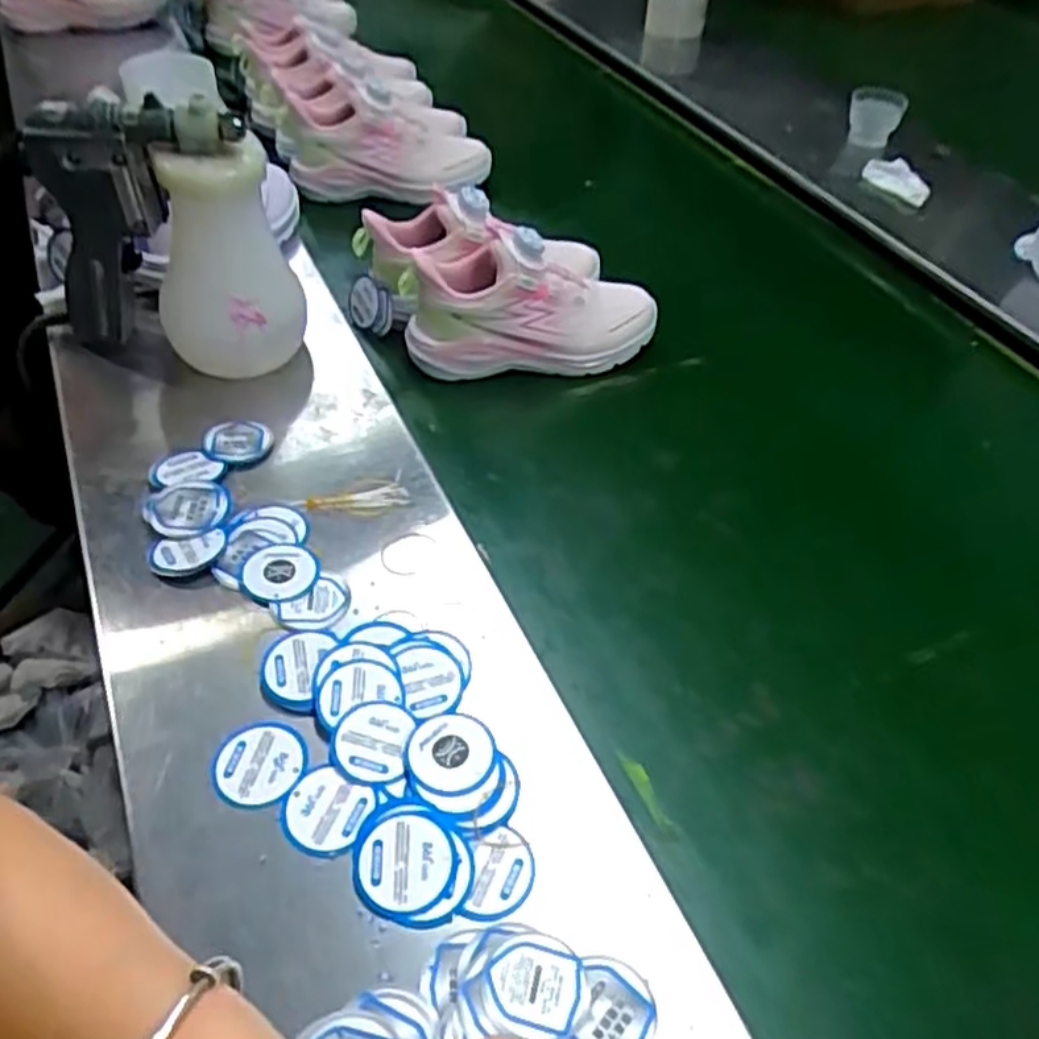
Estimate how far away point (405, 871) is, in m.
0.42
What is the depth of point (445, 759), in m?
0.46
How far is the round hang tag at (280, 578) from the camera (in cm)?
55.1
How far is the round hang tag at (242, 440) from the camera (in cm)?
63.8
